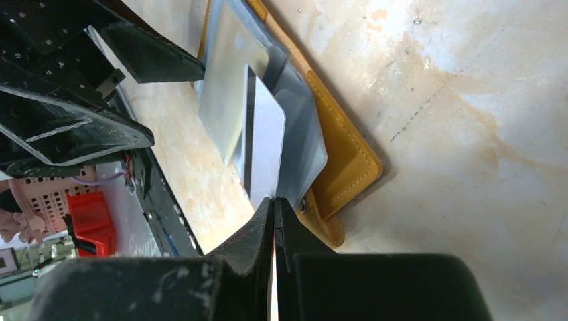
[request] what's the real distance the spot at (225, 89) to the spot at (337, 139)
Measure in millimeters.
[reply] It's about 88 millimeters.
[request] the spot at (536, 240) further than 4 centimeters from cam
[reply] yep
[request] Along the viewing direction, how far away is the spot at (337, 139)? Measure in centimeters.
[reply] Somewhere near 13.2 centimeters.
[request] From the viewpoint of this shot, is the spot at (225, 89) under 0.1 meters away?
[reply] nope
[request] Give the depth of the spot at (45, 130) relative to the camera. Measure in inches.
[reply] It's roughly 7.1 inches from the lens.
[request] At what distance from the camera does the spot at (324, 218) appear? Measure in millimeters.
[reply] About 142 millimeters.
